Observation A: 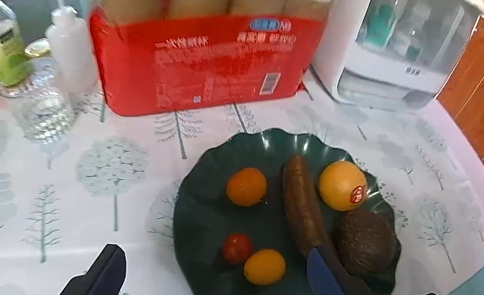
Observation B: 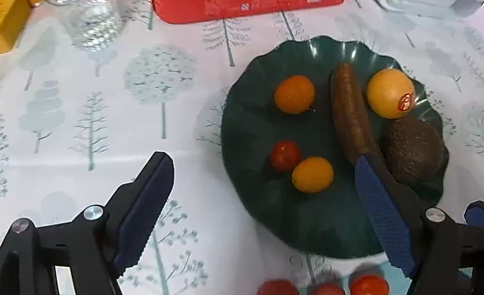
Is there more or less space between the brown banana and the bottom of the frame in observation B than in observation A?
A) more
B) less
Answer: A
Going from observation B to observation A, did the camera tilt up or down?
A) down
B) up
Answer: B
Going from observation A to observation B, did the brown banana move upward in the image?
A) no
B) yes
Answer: B
